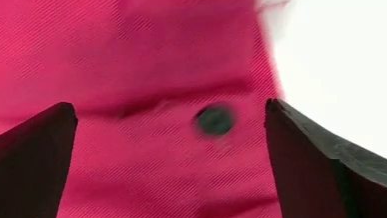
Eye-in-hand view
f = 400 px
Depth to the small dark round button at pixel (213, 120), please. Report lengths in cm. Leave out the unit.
20.6
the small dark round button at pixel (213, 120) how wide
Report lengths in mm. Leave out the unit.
21
